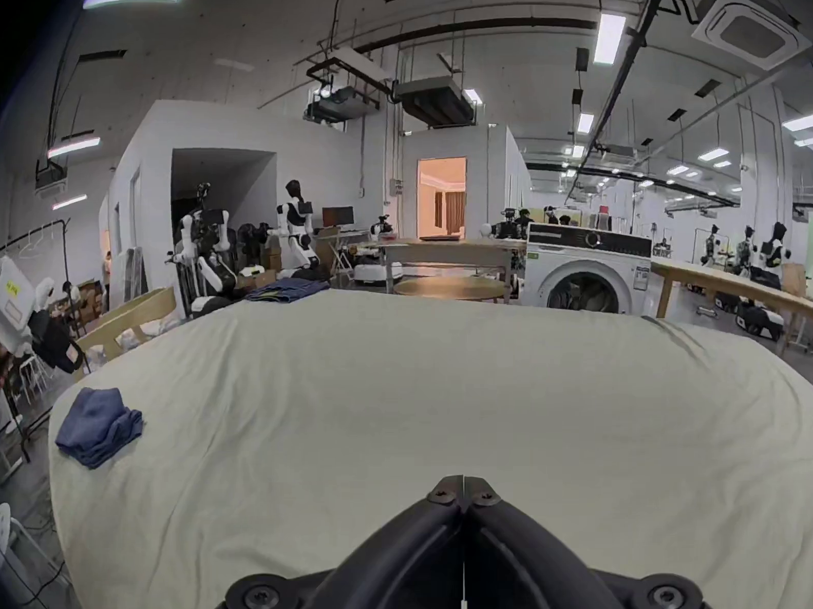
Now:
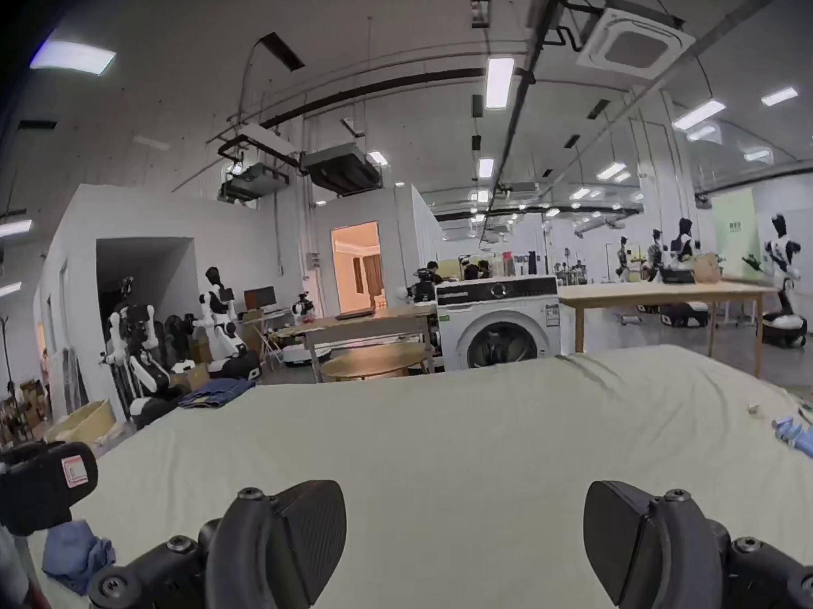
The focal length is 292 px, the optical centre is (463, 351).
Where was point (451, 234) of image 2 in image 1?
[539, 185]
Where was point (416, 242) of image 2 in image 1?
[504, 184]
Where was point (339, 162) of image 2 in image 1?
[434, 94]
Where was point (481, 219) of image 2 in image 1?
[572, 175]
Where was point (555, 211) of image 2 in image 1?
[649, 183]
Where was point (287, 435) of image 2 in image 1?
[360, 334]
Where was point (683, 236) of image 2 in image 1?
[775, 241]
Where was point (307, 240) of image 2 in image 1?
[392, 167]
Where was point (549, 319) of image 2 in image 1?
[637, 282]
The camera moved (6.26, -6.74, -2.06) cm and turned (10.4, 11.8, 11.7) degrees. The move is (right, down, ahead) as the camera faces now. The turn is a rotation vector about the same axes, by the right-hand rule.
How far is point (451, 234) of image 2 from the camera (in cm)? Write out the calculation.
Same point in image 1: (539, 185)
Lens distortion: too large to triangulate
Estimated depth ≈ 773.3 cm
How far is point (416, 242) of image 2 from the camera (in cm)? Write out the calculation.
Same point in image 1: (504, 184)
Lens distortion: too large to triangulate
Estimated depth ≈ 604.5 cm
